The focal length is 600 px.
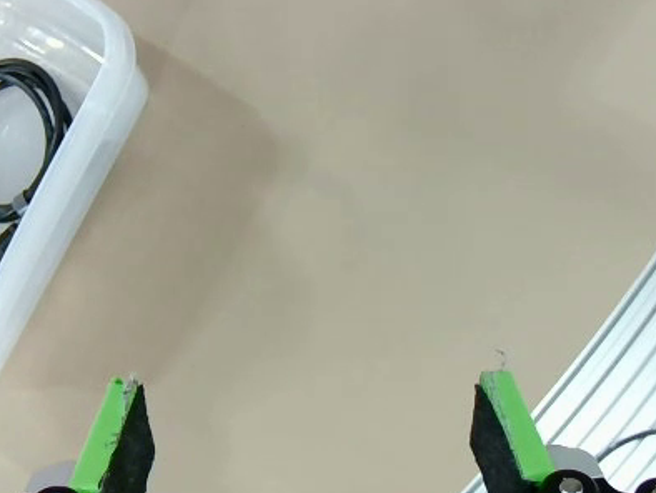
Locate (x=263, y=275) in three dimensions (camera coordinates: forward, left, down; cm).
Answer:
(42.1, 4.5, 2.0)

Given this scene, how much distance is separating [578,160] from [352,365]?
221 millimetres

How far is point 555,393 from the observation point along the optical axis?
1.860 ft

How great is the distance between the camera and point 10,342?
401mm

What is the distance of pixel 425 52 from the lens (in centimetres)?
41.0

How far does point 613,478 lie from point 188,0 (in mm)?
617

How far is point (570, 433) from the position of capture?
57.0 cm

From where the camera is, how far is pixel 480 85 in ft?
1.345

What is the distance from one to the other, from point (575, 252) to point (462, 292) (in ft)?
0.294

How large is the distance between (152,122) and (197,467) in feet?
0.851

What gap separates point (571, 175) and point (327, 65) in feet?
0.633

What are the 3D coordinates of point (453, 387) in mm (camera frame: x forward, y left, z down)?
(421, -91, 101)

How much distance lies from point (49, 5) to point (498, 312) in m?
0.379

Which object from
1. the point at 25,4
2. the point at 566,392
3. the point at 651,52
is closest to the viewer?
the point at 25,4

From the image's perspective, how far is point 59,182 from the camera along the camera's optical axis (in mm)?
314

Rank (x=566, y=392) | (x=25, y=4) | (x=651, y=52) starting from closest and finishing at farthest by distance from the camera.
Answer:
(x=25, y=4) → (x=651, y=52) → (x=566, y=392)

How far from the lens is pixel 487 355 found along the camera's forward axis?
420 mm

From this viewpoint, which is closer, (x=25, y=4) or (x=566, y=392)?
(x=25, y=4)

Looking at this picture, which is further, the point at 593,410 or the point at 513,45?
the point at 593,410

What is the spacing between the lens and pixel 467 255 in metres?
0.416

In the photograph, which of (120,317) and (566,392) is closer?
(120,317)

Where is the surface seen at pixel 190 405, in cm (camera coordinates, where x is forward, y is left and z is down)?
(42.8, 10.1, 11.8)

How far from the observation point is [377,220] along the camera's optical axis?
0.417 meters
